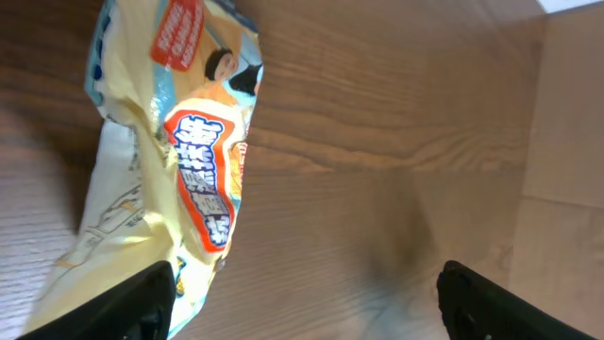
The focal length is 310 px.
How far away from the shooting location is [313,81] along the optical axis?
254mm

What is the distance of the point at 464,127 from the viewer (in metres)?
0.451

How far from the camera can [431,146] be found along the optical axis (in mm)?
397

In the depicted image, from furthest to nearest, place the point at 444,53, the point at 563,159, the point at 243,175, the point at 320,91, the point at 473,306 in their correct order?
the point at 563,159
the point at 444,53
the point at 320,91
the point at 243,175
the point at 473,306

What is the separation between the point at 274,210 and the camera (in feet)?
0.819

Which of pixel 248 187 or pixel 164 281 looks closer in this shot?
pixel 164 281

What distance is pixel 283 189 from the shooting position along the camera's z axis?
0.827 ft

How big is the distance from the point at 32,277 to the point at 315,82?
0.722ft

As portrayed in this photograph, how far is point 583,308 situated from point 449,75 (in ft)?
1.978

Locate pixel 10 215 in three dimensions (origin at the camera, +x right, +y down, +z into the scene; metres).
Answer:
(-0.142, 0.022, 0.147)

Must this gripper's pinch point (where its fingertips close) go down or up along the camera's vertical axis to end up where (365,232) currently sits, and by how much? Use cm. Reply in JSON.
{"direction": "down", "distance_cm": 3.4}

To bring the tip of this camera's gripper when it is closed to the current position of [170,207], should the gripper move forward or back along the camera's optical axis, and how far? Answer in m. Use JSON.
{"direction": "forward", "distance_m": 0.053}

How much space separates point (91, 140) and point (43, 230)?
0.169 feet

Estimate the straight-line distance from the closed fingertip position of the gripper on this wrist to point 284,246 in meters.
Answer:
0.172

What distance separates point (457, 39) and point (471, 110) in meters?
0.114

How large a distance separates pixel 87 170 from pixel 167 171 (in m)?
0.050

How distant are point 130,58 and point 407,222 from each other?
0.346 metres

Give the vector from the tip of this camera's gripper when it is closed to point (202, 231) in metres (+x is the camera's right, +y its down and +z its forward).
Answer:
(-0.052, -0.002, 0.064)

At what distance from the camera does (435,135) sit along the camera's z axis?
397 mm

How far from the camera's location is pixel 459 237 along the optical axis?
503 millimetres

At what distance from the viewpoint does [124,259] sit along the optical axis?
138mm

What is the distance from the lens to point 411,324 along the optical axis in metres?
0.443

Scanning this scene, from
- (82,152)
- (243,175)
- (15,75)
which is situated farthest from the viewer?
(243,175)

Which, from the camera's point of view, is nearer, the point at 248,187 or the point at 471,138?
the point at 248,187

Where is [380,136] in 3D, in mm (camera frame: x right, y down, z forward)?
(80, -36, 324)

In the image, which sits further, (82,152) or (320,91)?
(320,91)

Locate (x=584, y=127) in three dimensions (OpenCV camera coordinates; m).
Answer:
(0.574, -0.089, 0.622)
